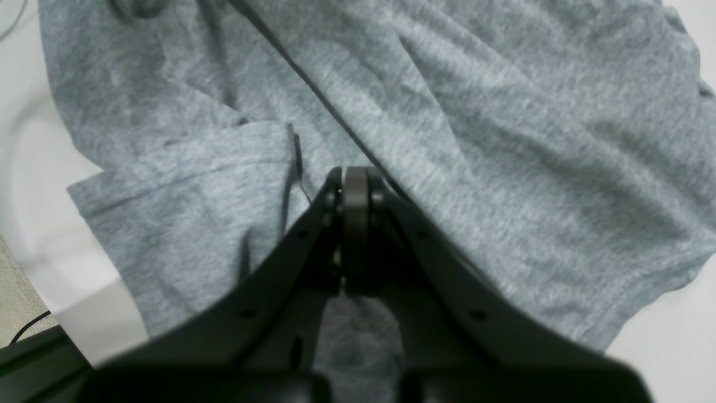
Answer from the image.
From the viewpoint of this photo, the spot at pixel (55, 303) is 21.0 centimetres away.
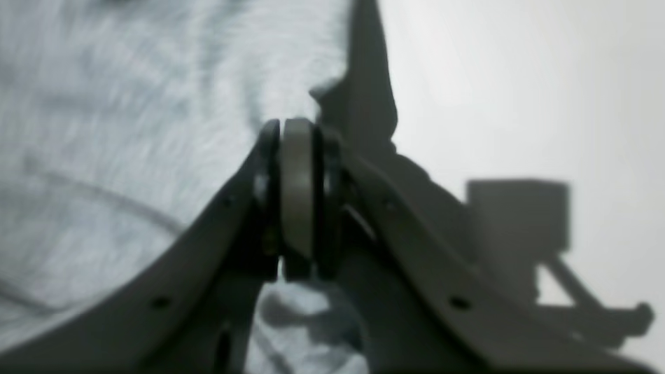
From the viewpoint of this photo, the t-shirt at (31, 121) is 22.9 centimetres away.
